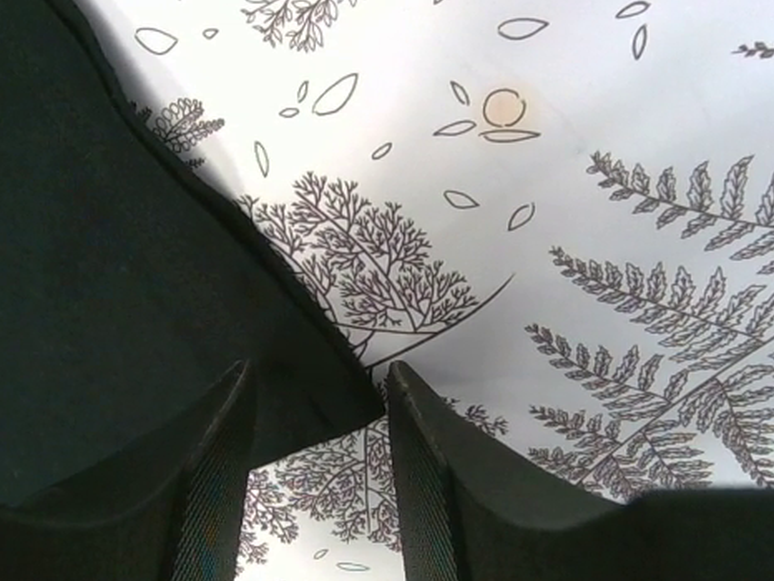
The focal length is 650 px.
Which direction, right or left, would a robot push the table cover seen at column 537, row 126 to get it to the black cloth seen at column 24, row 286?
left
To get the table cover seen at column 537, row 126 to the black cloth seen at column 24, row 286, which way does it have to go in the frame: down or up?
down
